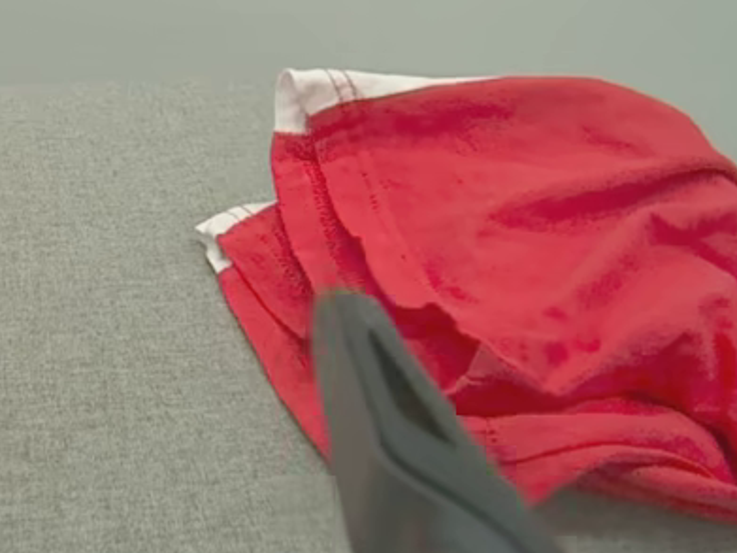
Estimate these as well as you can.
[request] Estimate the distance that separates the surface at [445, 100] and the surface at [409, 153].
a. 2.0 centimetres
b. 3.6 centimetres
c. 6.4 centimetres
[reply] a
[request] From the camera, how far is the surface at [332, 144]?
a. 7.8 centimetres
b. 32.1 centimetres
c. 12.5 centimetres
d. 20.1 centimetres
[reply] b
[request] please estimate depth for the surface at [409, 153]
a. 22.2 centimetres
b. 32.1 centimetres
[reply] b
